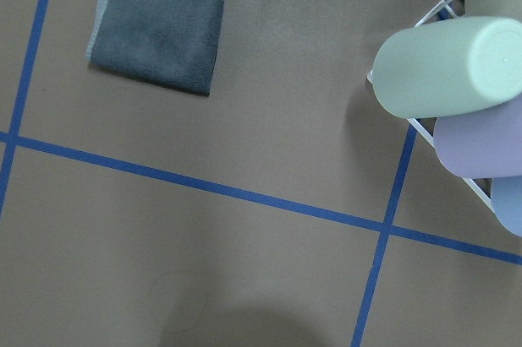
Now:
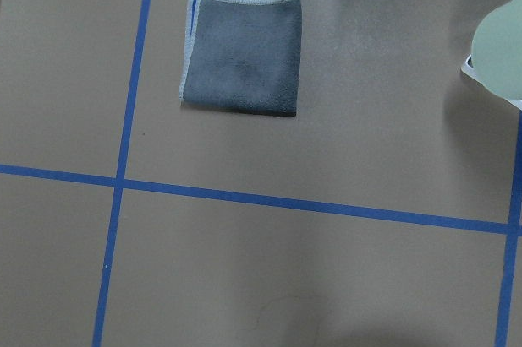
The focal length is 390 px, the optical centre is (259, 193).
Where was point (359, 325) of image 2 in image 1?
[244, 301]
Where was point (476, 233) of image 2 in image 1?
[356, 228]
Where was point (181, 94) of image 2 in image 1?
[89, 54]
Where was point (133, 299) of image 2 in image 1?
[20, 262]
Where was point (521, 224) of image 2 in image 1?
[393, 224]
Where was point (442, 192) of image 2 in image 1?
[333, 188]
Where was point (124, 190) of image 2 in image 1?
[17, 148]
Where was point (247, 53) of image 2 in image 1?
[165, 22]
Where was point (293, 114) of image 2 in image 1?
[206, 94]
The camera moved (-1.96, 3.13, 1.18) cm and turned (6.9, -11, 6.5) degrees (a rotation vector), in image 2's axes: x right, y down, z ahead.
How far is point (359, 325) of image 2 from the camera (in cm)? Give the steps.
Match in image 1: (244, 301)
Lens distortion: small
Corrected for the turn = (244, 301) rotated by (-6.9, 11, -6.5) degrees = (336, 352)
Disparity in y = 352 - 325 = 27 px
Pixels from centre = 352 - 193 = 159 px
Depth = (focal length * move down - pixels from centre * move ahead) / disparity = (390 * 3.13 - 159 * 1.18) / 27 = (1220.7 - 187.62) / 27 = 1033.08 / 27 = 38.3 cm
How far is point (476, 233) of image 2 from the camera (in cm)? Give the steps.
Match in image 1: (356, 228)
Lens distortion: small
Corrected for the turn = (356, 228) rotated by (-6.9, 11, -6.5) degrees = (450, 264)
Disparity in y = 264 - 233 = 31 px
Pixels from centre = 264 - 193 = 71 px
Depth = (focal length * move down - pixels from centre * move ahead) / disparity = (390 * 3.13 - 71 * 1.18) / 31 = (1220.7 - 83.78) / 31 = 1136.92 / 31 = 36.7 cm
